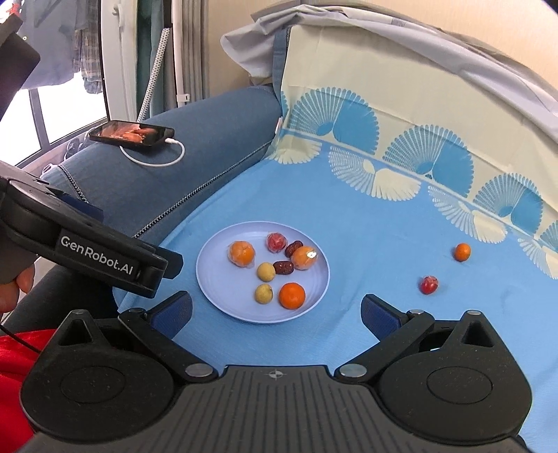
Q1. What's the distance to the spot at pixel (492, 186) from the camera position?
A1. Maybe 0.535 m.

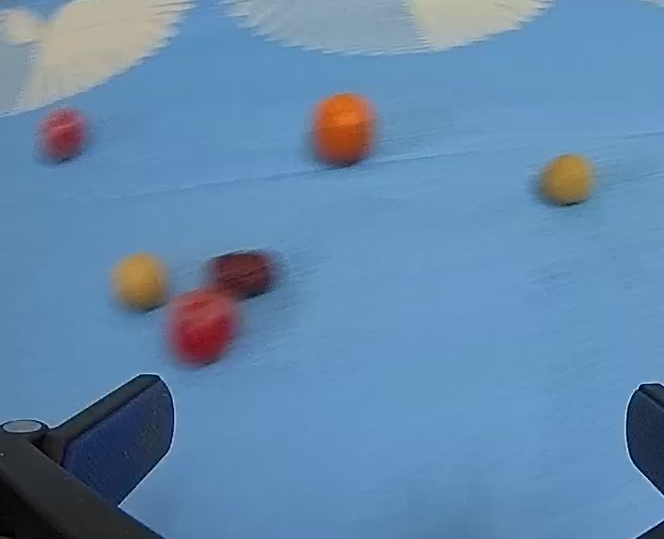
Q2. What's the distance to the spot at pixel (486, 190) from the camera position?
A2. Maybe 0.348 m.

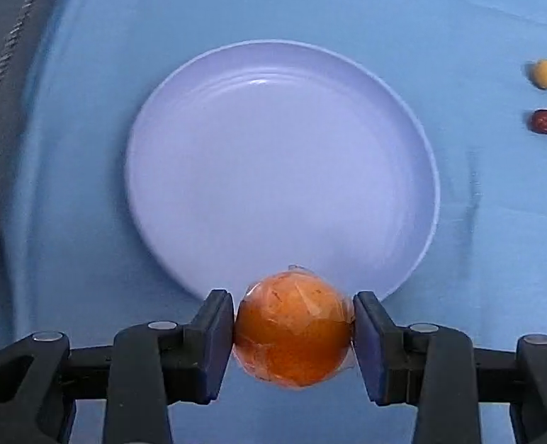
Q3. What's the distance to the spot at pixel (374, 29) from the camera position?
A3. Maybe 0.407 m.

